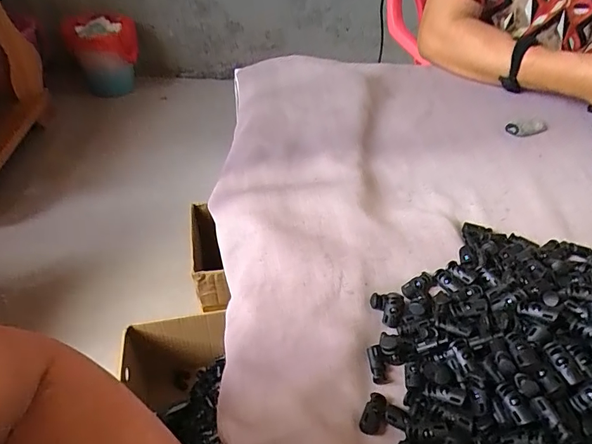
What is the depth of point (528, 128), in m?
0.564
